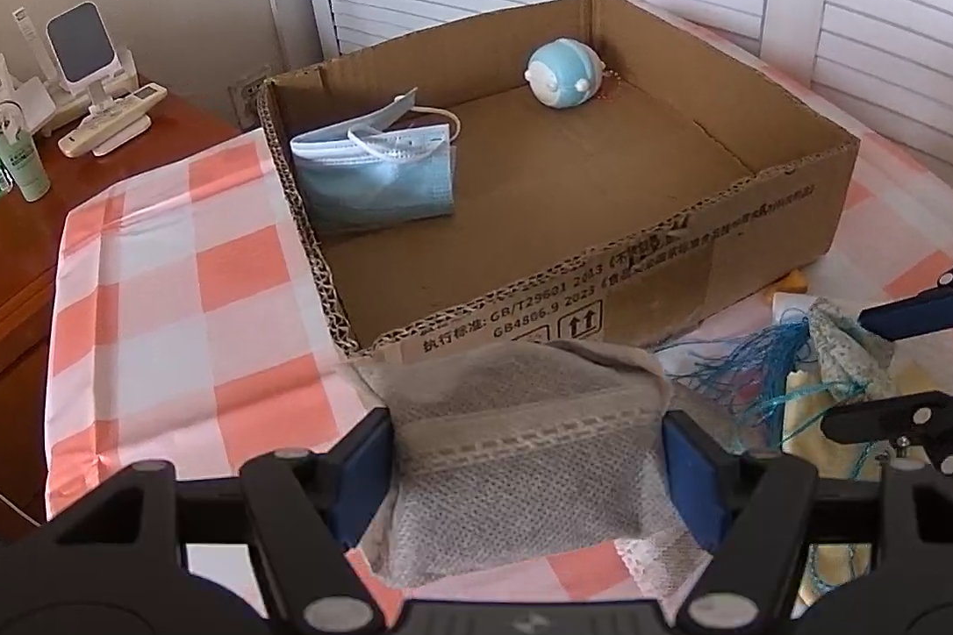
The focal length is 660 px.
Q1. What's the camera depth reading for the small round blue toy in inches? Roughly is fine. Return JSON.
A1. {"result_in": 16}

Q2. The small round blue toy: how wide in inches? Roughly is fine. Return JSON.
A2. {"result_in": 2}

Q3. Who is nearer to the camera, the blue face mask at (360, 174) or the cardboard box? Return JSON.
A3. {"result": "blue face mask"}

